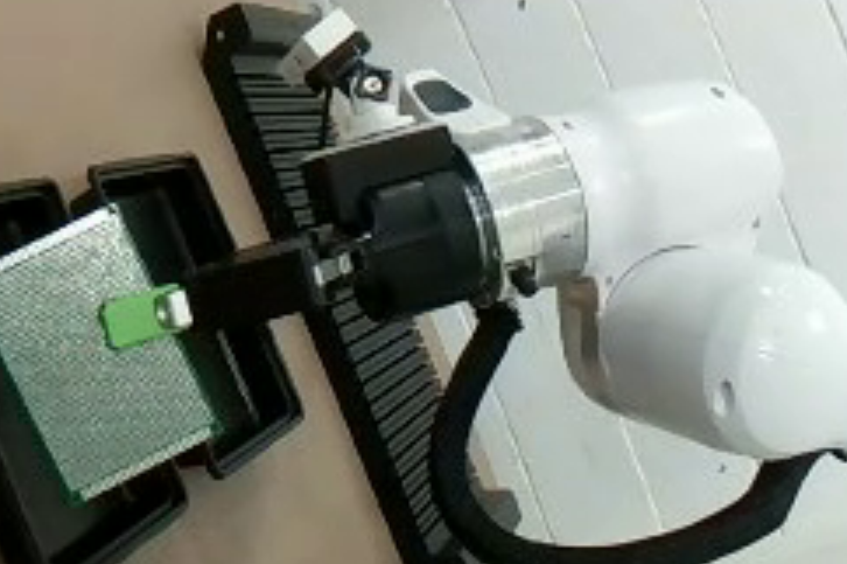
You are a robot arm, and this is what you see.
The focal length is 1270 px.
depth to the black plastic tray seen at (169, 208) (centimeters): 79.8
